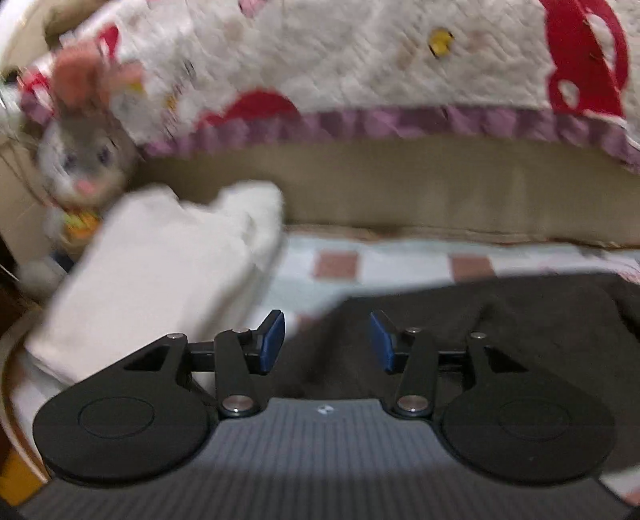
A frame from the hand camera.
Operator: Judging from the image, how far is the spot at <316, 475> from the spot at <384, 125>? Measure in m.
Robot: Just about 0.432 metres.
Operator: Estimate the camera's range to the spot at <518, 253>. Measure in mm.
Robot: 366 millimetres from the camera.
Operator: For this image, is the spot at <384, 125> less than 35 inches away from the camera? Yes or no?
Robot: Yes.
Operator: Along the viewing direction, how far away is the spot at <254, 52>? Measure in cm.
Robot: Around 36.5 centimetres.
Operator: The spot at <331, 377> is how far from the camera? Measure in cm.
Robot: 26.6 centimetres or so.
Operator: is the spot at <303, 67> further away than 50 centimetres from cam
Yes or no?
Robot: No.
